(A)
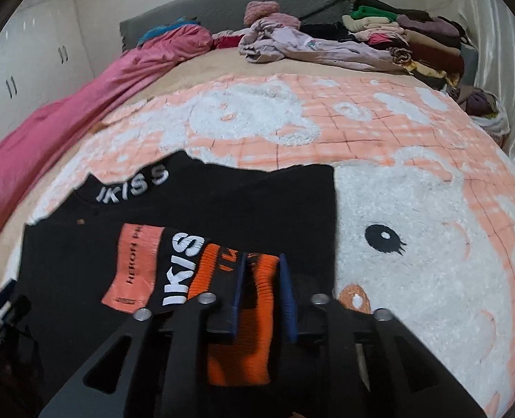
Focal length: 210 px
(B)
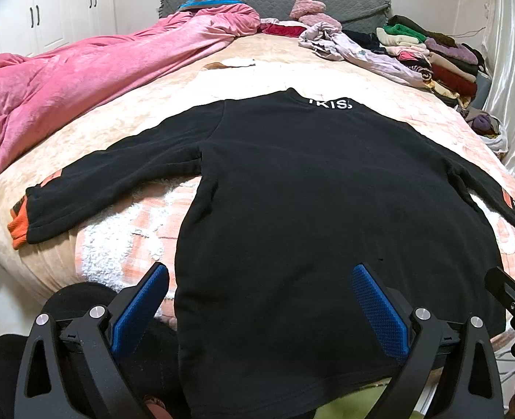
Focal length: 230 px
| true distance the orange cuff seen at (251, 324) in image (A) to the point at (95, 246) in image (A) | 0.150 metres |
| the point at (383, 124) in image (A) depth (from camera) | 0.242 metres |
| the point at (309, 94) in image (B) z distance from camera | 0.427 metres |
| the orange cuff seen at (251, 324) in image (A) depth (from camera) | 0.092 metres |
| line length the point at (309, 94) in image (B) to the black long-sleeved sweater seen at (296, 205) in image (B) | 0.328 metres |
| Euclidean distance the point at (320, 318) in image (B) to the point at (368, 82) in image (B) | 0.747 metres |
